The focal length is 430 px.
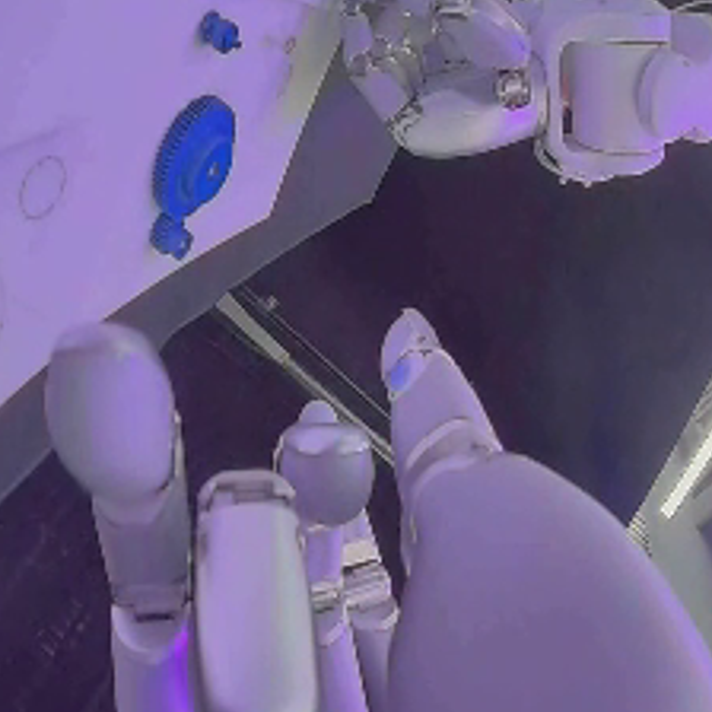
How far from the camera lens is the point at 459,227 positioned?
96.9 cm

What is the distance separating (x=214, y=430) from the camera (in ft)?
2.75

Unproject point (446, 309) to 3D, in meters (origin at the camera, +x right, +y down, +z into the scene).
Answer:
(0.209, -0.090, 1.005)

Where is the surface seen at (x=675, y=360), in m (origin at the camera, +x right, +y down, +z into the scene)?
(0.823, -0.029, 0.926)

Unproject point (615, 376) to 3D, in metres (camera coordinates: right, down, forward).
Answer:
(0.649, 0.019, 0.962)

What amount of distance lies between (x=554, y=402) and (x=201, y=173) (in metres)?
0.97

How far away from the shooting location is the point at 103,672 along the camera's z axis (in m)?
0.57

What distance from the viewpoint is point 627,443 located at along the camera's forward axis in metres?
0.98

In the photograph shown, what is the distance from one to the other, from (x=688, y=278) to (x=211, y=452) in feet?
3.81

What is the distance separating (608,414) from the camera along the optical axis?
0.98m

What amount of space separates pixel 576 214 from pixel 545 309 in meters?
0.20

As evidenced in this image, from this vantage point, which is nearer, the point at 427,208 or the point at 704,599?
the point at 427,208

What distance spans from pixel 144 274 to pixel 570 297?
934mm

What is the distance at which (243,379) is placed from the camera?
3.046ft

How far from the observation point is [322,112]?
407 millimetres

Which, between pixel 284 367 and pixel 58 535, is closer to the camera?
pixel 58 535

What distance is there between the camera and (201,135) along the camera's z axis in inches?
9.22

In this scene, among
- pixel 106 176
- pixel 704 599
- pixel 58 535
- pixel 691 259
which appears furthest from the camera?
pixel 704 599

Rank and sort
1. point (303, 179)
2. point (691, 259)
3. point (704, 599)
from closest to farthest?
1. point (303, 179)
2. point (691, 259)
3. point (704, 599)

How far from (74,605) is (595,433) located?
46.69 inches

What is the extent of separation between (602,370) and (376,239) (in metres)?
0.61

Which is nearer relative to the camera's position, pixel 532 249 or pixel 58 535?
pixel 58 535

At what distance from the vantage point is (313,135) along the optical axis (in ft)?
1.37
